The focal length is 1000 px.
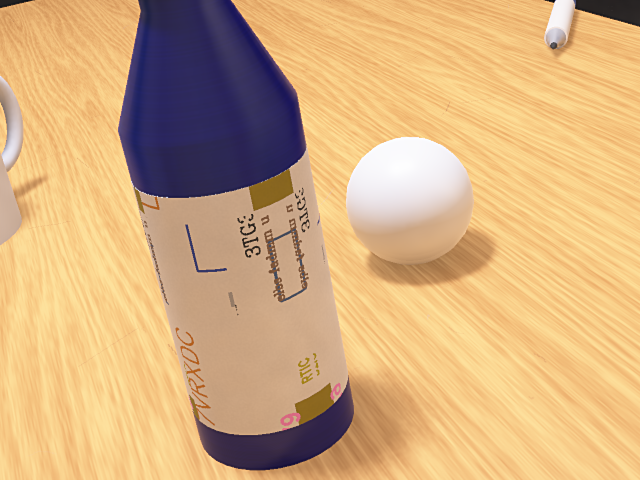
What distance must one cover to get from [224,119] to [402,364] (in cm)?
13.9

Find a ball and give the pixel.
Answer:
[409,200]

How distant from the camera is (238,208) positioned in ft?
0.980

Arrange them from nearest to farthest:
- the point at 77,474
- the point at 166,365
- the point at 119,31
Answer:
the point at 77,474 < the point at 166,365 < the point at 119,31

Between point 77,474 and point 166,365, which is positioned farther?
point 166,365

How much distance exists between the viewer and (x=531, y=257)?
0.443m

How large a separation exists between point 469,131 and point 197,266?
1.048ft

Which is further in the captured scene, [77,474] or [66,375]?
[66,375]

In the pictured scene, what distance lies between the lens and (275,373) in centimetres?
32.4

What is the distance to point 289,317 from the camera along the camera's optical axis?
0.319 meters

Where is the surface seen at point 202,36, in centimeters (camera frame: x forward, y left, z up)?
(28.8, 3.4, 5.8)

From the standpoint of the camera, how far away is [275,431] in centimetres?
33.3

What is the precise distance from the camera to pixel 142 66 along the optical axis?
0.294 meters

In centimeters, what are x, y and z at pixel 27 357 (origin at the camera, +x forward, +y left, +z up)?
(43.7, 12.7, -5.1)

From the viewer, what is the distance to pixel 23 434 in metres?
0.384

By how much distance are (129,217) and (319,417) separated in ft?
0.839

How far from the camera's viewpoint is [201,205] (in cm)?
29.7

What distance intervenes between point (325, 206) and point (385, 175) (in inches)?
4.24
